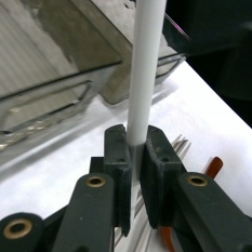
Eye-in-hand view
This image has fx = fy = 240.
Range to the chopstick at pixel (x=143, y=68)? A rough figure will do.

Roughly 77 mm

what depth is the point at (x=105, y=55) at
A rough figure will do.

Roughly 224 mm

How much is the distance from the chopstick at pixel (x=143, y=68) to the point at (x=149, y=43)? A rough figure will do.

Roughly 8 mm

